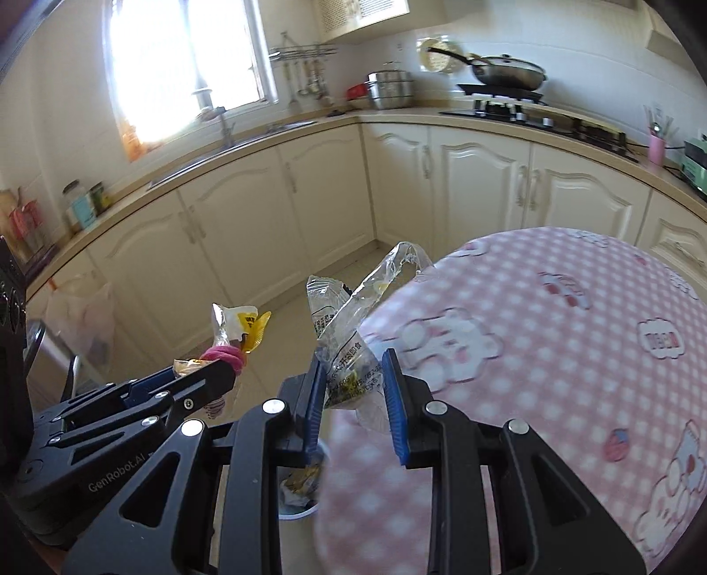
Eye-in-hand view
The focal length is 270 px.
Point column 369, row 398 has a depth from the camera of 129 mm.
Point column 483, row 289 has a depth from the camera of 253 mm.
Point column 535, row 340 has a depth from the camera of 195 mm.
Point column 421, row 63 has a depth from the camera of 1146 mm.
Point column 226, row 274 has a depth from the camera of 1080 mm.
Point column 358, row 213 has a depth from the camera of 1391 mm.
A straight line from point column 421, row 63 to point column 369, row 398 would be 1741 mm long.
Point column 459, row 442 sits 62 mm from the camera.
